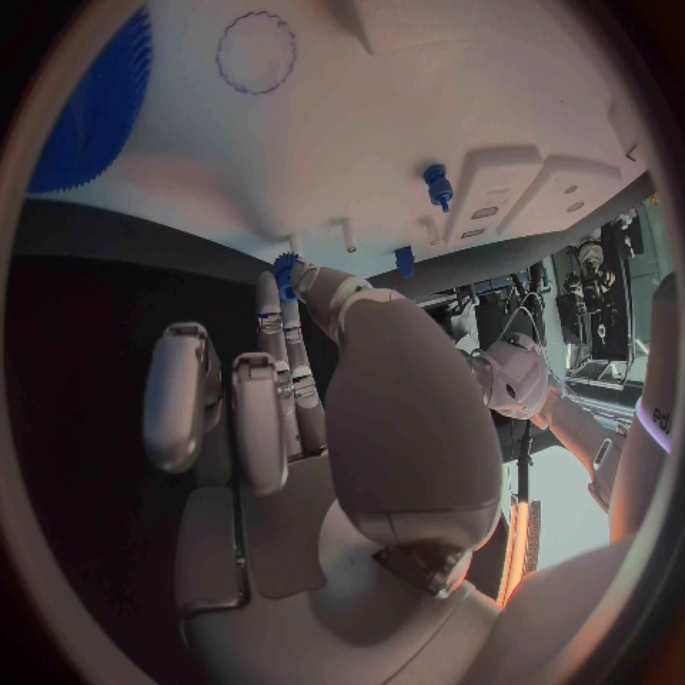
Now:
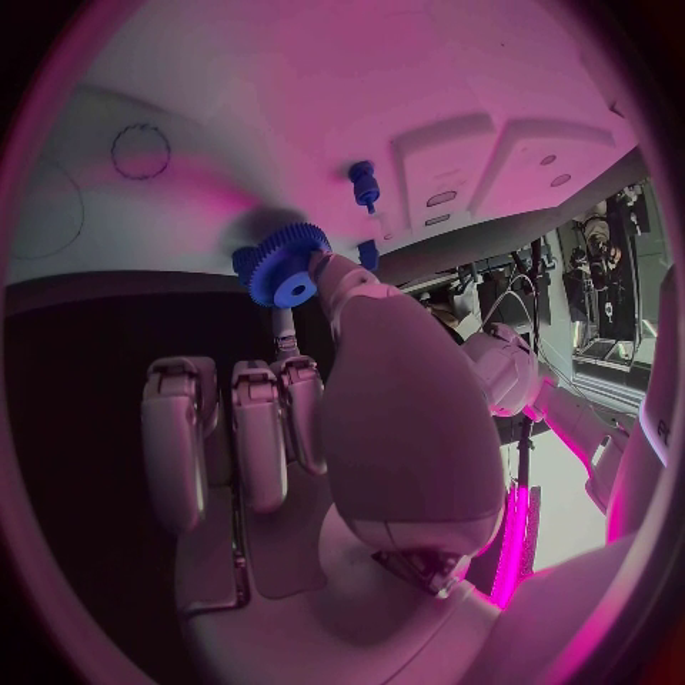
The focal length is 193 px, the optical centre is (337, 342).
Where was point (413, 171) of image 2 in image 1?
[476, 184]
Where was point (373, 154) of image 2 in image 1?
[449, 162]
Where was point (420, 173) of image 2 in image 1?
[480, 187]
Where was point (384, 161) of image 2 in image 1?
[456, 170]
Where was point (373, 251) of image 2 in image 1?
[410, 258]
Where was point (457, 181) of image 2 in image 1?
[502, 199]
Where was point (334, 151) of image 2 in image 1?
[424, 149]
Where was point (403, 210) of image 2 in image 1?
[448, 220]
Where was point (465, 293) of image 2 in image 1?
[463, 314]
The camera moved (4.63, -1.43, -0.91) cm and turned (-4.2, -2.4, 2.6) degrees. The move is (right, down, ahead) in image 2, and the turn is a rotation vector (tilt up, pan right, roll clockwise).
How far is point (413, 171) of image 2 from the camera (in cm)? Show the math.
Same point in image 1: (476, 184)
Lens distortion: too large to triangulate
Estimated depth ≈ 8.9 cm
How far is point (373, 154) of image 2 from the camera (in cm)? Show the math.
Same point in image 1: (449, 162)
Lens distortion: too large to triangulate
Estimated depth ≈ 8.3 cm
